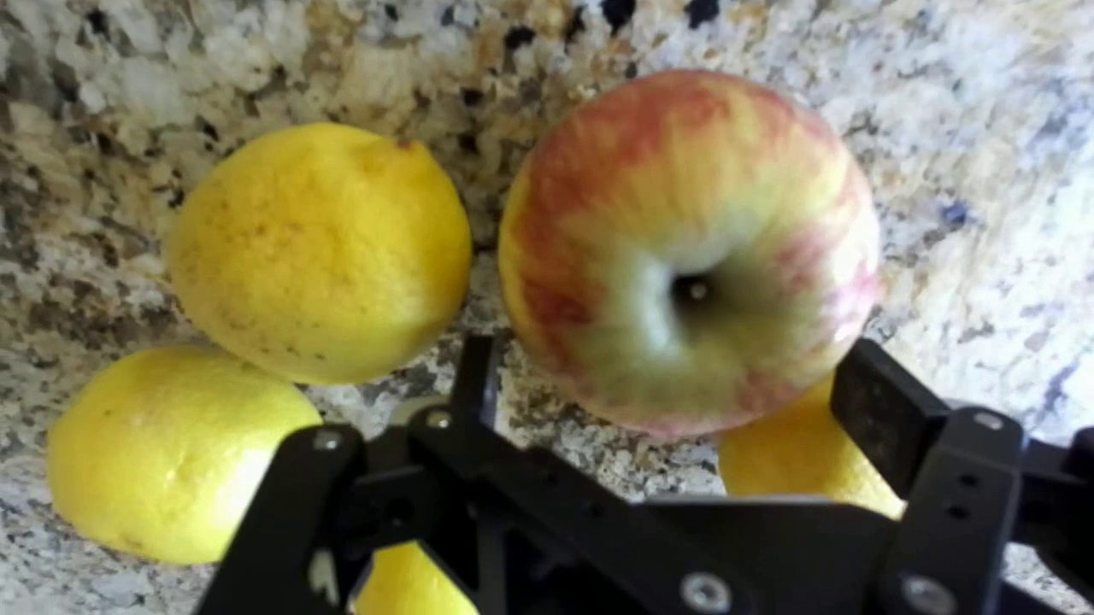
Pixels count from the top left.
- From this photo, how wide is the apple near column 689, row 255?
- 7.8 cm
